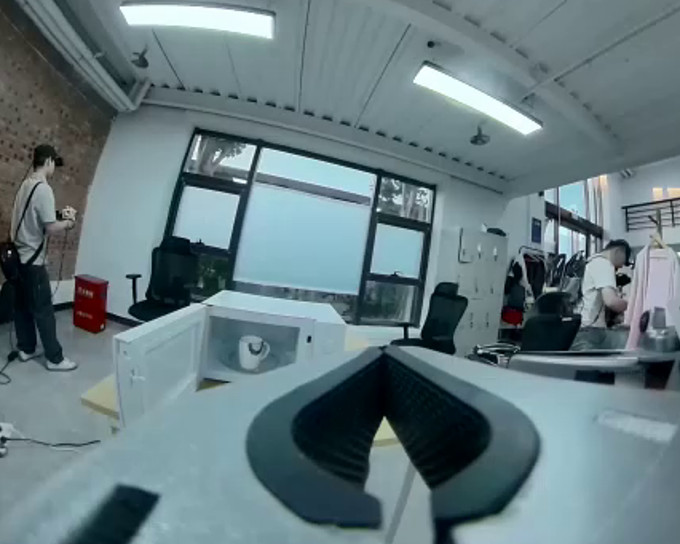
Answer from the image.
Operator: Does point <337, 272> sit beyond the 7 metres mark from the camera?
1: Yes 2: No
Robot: 2
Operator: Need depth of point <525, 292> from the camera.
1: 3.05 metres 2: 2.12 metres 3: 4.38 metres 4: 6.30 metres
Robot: 1
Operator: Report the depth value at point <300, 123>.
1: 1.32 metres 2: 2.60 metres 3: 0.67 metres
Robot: 2
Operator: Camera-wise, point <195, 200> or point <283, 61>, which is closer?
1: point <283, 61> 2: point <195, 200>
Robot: 1
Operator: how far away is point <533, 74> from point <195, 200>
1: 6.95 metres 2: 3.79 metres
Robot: 2
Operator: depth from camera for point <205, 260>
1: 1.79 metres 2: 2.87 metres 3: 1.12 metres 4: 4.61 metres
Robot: 2
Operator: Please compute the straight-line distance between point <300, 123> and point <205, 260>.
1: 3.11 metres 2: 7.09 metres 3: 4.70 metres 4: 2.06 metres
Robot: 4
